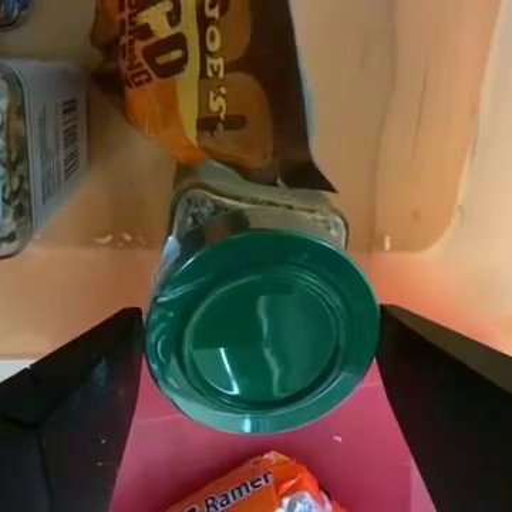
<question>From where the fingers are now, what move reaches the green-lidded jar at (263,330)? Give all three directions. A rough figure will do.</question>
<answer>It needs 0 centimeters left, 1 centimeter up and 2 centimeters back.</answer>
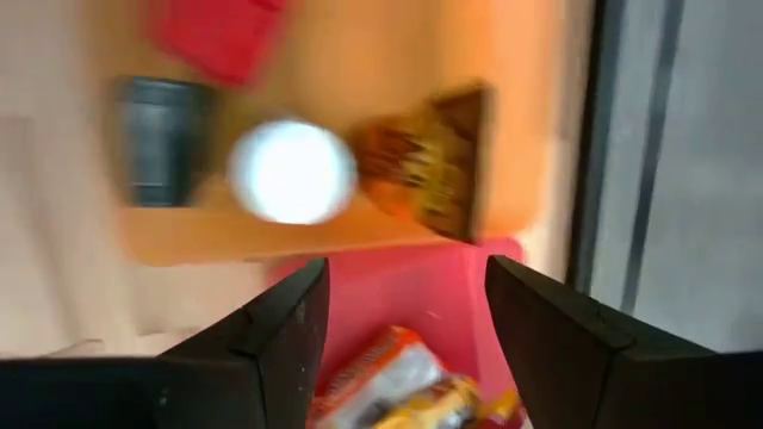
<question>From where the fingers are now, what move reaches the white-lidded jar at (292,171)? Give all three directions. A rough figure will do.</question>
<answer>It needs 5 centimeters left, 1 centimeter up and 7 centimeters forward.</answer>
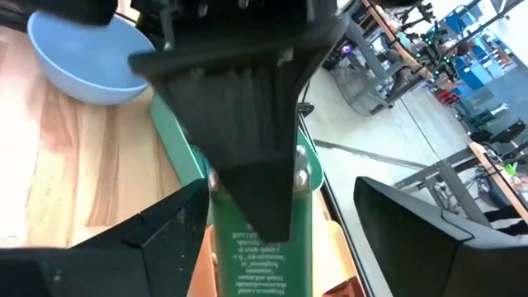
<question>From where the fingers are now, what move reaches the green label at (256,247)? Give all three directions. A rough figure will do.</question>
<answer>It needs 1 centimeter left, 2 centimeters down and 1 centimeter back.</answer>
